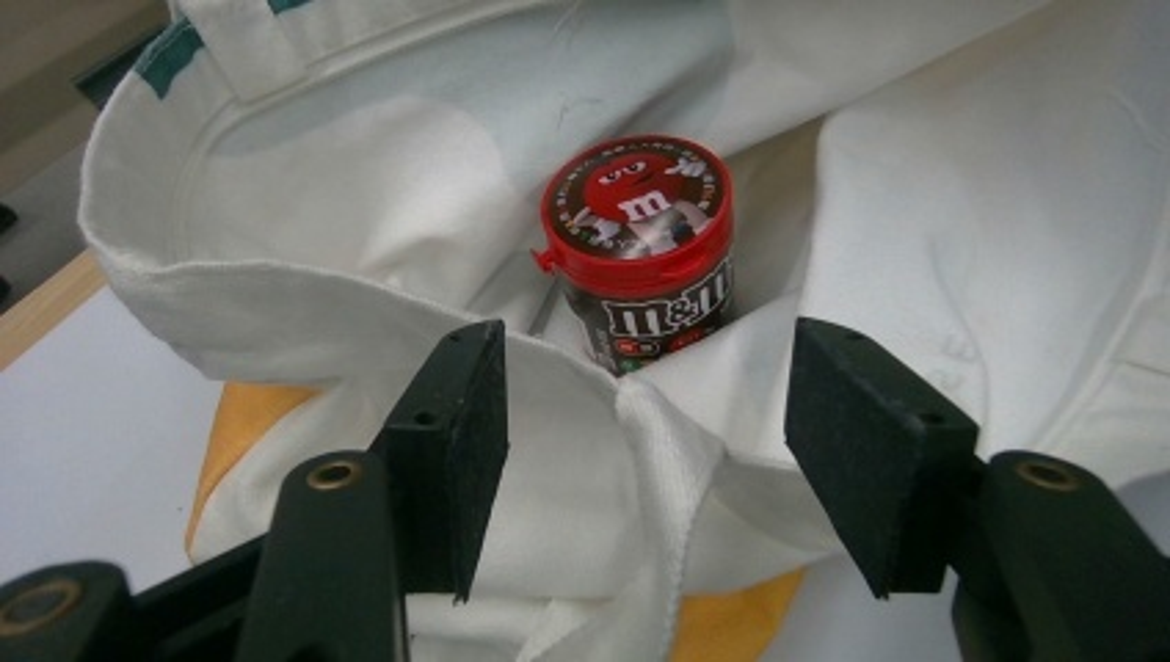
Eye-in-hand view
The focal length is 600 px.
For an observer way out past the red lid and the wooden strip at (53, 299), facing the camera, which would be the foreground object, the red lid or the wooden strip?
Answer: the wooden strip
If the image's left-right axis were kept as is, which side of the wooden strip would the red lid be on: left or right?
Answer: right
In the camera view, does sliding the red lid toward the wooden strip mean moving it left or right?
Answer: left
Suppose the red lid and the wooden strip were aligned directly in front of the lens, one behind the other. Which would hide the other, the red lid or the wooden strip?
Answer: the red lid
